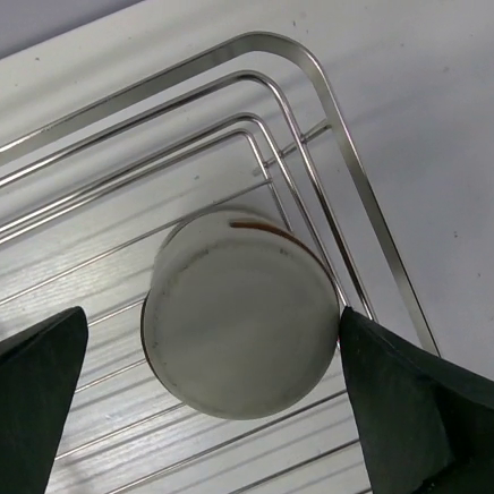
Turning the picture 90 degrees anticlockwise into portrait, which half would hold the dish rack at (52,222), the top or bottom?
Answer: Bottom.
Would the dish rack at (52,222) be left of centre in a horizontally flipped copy of this image?
Answer: No.
